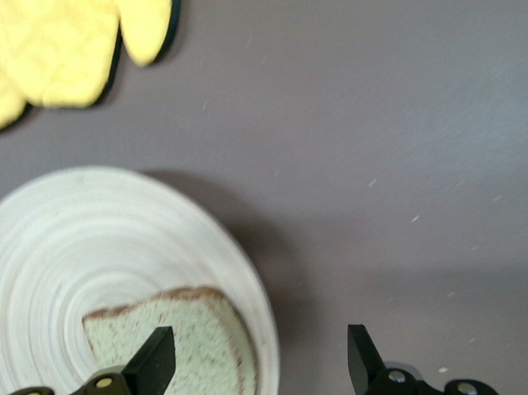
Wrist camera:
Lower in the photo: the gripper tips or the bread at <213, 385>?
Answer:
the bread at <213, 385>
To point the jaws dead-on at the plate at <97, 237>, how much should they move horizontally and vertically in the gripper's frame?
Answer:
left 14.1cm and up 2.5cm
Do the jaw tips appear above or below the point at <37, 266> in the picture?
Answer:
below
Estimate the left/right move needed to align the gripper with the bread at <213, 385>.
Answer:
left 3.9cm
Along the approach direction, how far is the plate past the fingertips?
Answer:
about 12.0cm
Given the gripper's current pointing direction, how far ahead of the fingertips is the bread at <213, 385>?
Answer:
about 7.6cm
